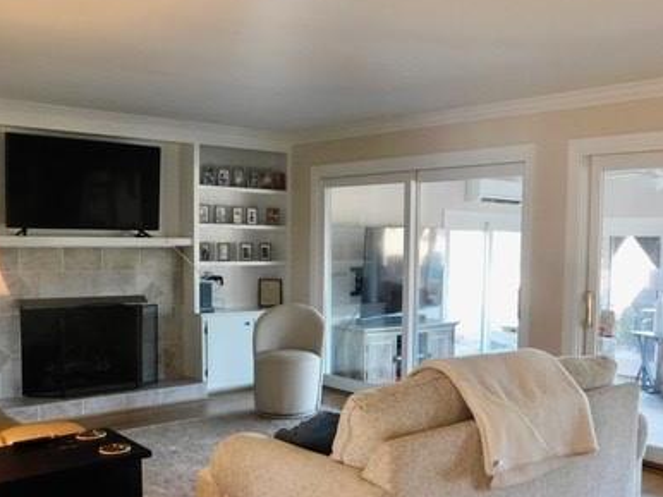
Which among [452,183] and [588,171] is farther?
[452,183]

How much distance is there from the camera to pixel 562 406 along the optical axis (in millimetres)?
2675

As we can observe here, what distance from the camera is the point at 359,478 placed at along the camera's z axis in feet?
7.43

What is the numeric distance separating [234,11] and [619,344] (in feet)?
10.7

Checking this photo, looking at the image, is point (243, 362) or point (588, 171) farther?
point (243, 362)

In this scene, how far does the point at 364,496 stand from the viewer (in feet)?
7.19

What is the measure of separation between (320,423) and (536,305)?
8.77 feet

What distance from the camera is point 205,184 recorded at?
6.95m

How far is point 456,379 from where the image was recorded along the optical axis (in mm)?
2528

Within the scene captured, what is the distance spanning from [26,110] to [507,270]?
154 inches

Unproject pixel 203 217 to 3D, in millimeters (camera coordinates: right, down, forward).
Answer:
(-1189, -280, 6991)

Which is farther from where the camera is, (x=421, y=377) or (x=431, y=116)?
(x=431, y=116)

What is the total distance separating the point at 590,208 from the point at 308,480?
3.19 meters

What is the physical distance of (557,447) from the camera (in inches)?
103

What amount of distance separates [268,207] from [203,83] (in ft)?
8.56

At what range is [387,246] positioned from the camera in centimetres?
648

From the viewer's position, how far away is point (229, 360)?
22.4 ft

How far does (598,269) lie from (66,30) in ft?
11.4

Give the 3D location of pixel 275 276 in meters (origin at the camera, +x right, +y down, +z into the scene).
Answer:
(-0.56, 0.29, 7.49)

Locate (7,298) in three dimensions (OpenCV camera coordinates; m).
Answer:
(-2.59, 0.41, 6.08)

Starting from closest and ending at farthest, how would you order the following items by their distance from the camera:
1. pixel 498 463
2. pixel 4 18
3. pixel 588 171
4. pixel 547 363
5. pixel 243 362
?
1. pixel 498 463
2. pixel 547 363
3. pixel 4 18
4. pixel 588 171
5. pixel 243 362

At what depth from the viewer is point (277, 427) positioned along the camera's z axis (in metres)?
5.45

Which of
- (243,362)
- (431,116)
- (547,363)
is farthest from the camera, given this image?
(243,362)
